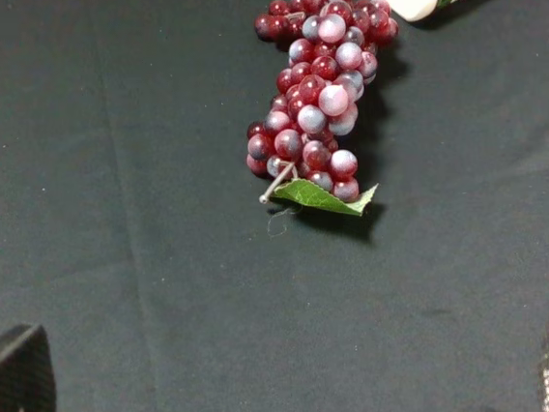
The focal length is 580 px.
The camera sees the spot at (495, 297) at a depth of 38 centimeters.
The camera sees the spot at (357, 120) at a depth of 45 centimeters.
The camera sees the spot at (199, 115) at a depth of 45 centimeters.
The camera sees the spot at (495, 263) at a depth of 39 centimeters.
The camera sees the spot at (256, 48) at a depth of 49 centimeters.
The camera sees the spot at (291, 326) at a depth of 37 centimeters.
